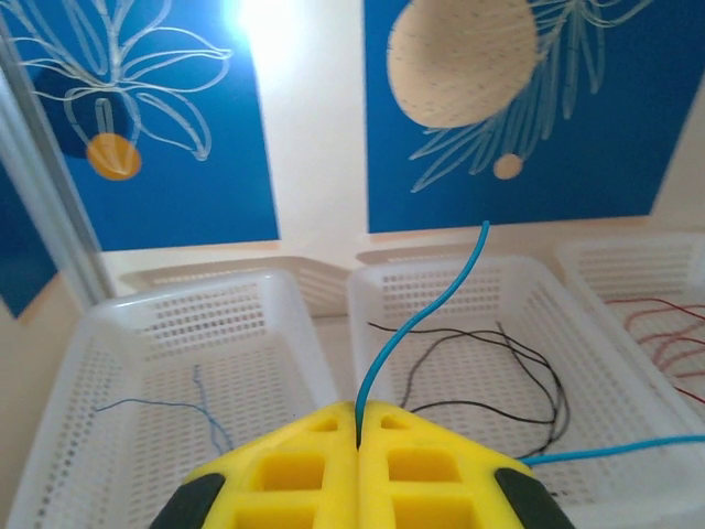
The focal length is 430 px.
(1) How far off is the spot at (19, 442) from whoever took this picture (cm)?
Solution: 47.0 centimetres
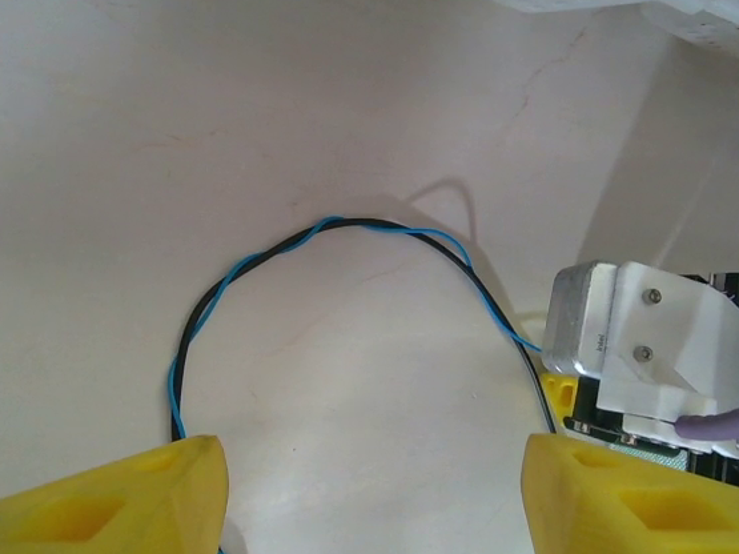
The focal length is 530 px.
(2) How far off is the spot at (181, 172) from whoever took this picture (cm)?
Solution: 19.1 centimetres
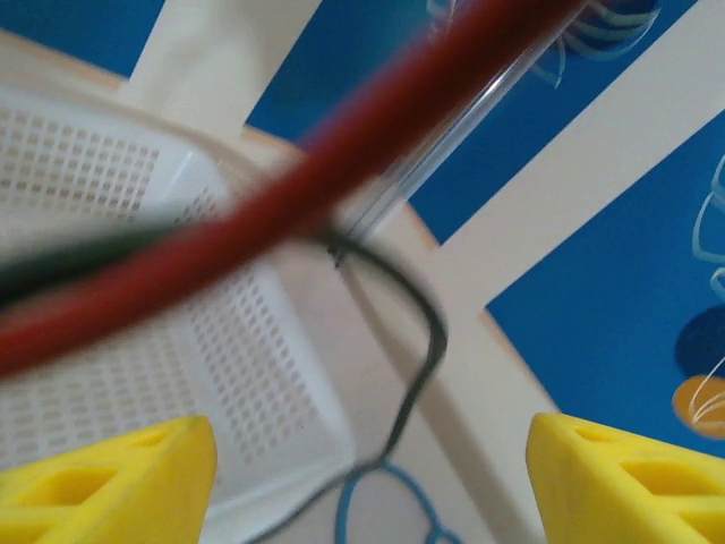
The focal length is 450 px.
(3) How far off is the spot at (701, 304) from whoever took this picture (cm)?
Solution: 45.8 centimetres
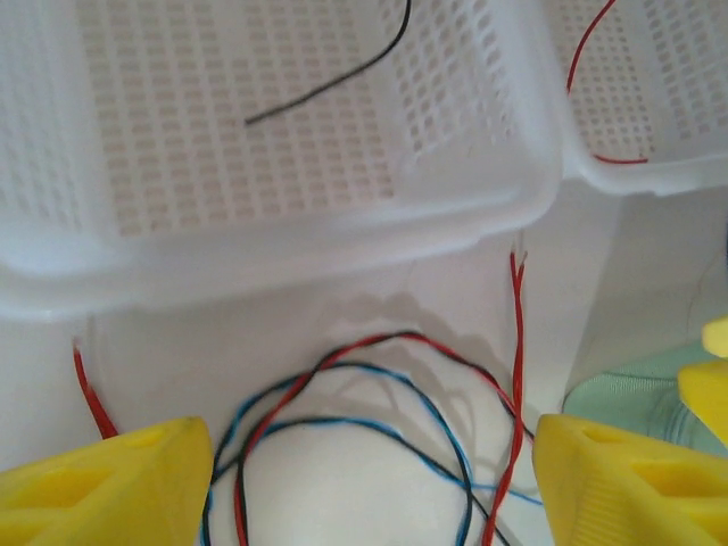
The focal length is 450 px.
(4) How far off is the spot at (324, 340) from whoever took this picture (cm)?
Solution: 27.9 centimetres
